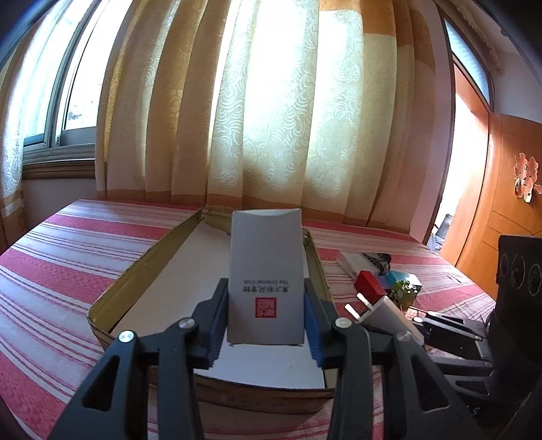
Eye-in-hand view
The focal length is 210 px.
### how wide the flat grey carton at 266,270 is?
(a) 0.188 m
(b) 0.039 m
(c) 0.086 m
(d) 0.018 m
(b) 0.039 m

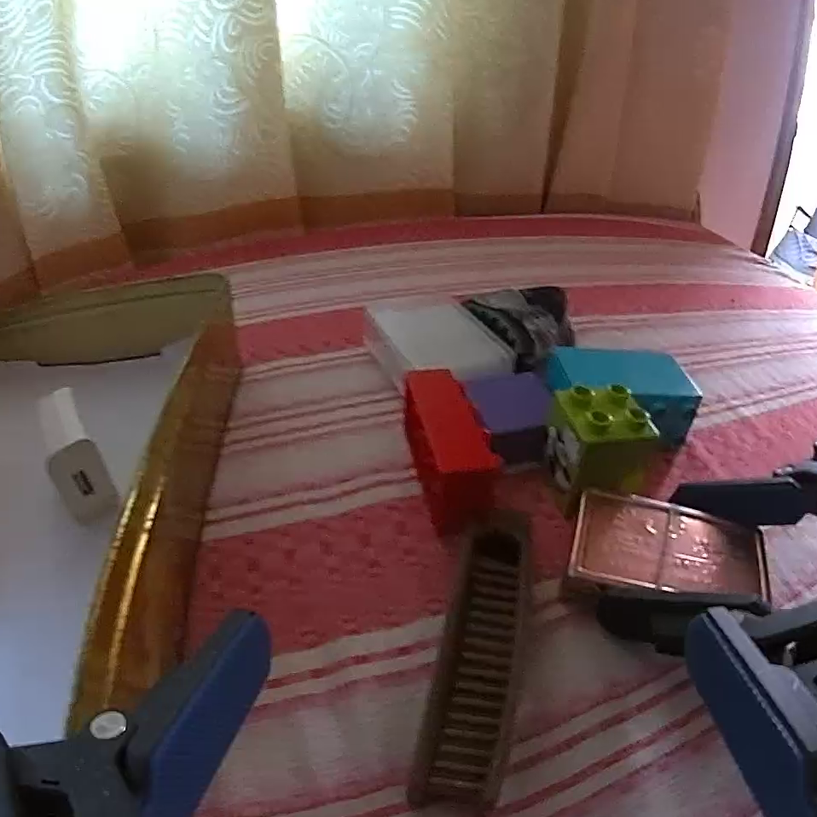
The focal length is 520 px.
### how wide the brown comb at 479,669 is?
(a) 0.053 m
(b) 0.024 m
(b) 0.024 m

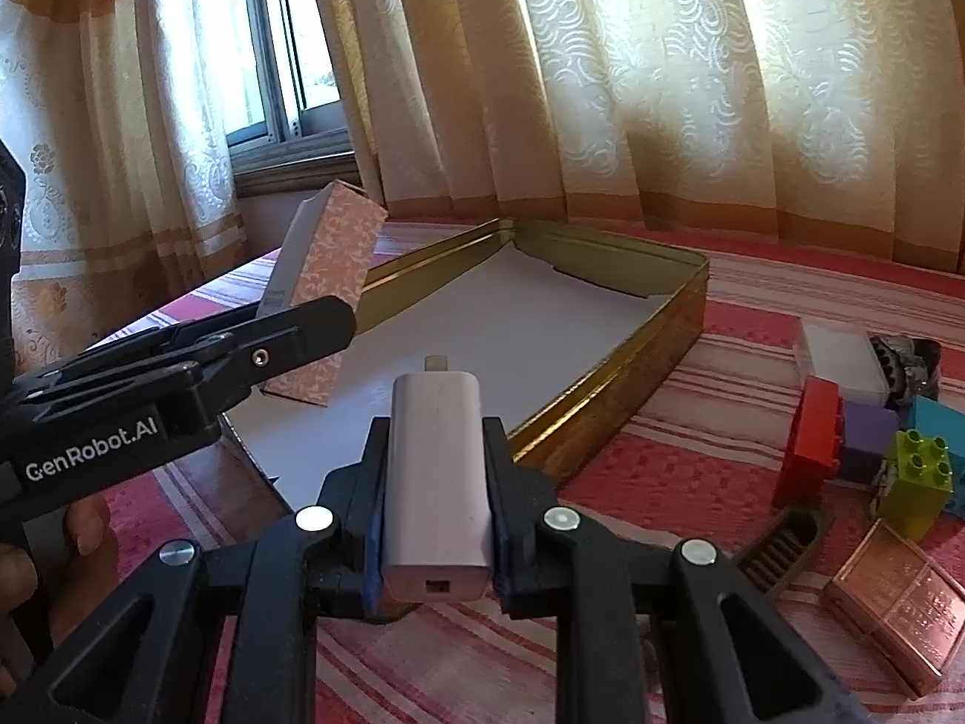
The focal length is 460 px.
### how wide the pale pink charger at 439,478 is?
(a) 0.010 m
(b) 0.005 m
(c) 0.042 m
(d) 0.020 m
(d) 0.020 m

